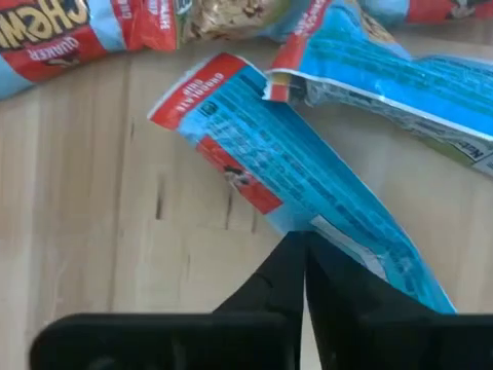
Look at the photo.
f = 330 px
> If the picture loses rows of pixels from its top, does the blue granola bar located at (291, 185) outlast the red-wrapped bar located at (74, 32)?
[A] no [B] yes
B
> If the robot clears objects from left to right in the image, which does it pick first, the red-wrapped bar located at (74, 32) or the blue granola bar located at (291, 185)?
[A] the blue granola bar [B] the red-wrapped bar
B
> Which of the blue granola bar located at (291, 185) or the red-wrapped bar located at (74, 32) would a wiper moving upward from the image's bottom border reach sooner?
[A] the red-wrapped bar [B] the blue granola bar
B
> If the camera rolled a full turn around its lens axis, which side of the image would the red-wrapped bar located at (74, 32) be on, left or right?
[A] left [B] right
A
